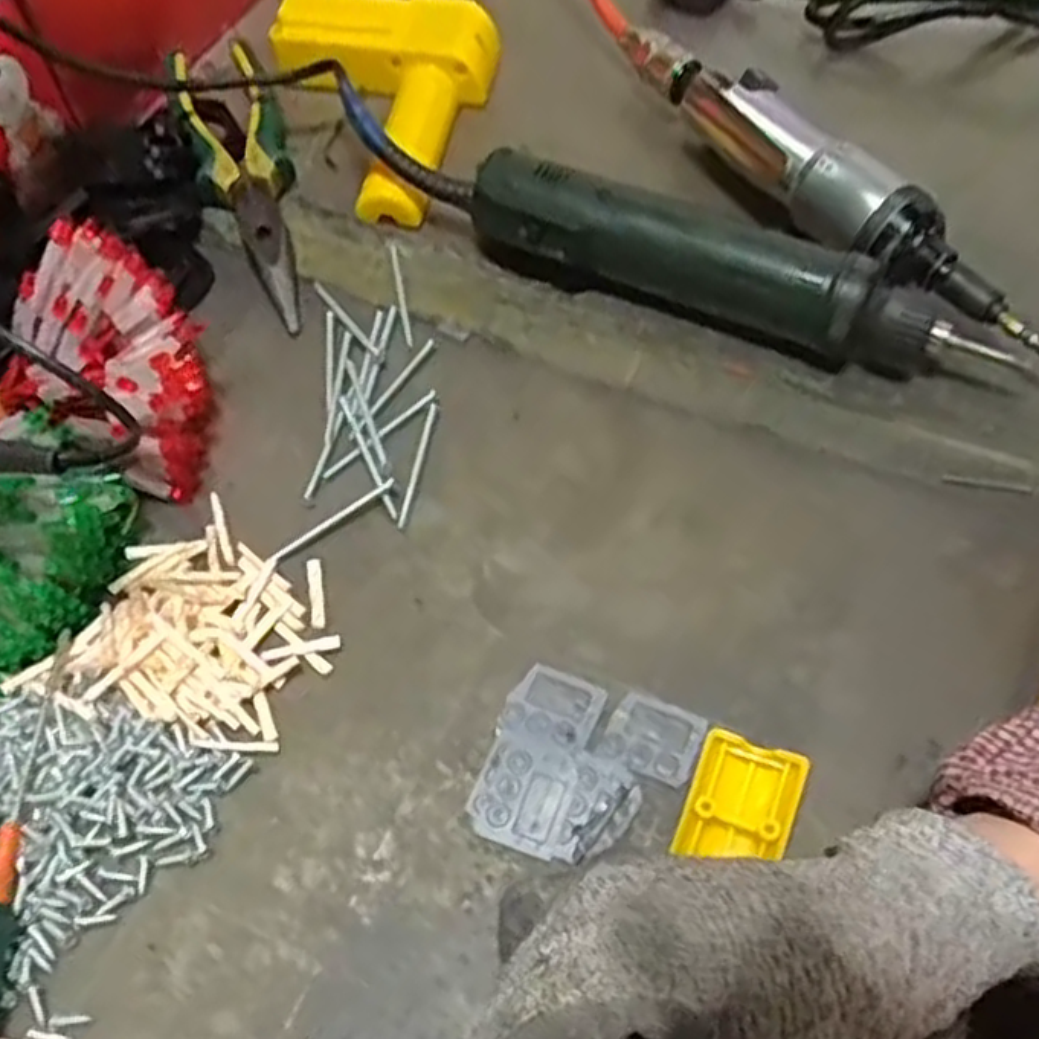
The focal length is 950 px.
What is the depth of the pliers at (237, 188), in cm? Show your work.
Edge pixels: (233, 41), (292, 336)
Actual size across the line of sight ≈ 14.9 cm
Apparent size = √((292 - 233)² + (336 - 41)²) = 301 px
Distance from the camera = focal length × actual size / apparent size = 950 × 14.9 / 301 = 47.0 cm
